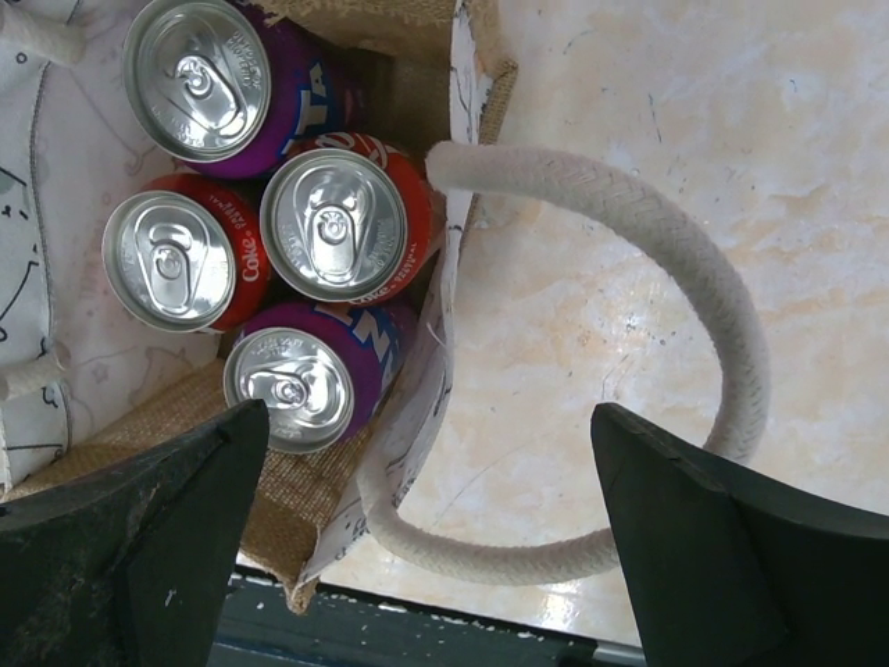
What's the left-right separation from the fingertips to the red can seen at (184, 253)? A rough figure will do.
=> 9 centimeters left
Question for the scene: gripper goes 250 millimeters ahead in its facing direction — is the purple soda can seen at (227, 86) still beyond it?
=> no
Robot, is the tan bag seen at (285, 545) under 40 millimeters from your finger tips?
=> no
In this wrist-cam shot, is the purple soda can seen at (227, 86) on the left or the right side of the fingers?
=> left
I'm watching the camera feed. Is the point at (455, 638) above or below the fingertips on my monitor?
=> below
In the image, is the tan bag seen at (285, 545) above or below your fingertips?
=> below
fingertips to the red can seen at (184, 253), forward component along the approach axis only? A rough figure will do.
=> 7 centimeters
